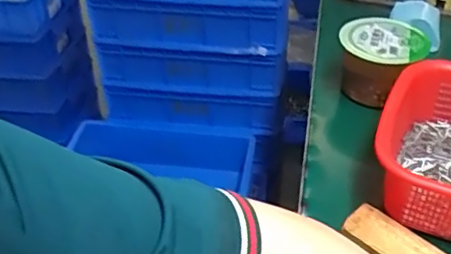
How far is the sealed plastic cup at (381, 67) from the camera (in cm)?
66.6
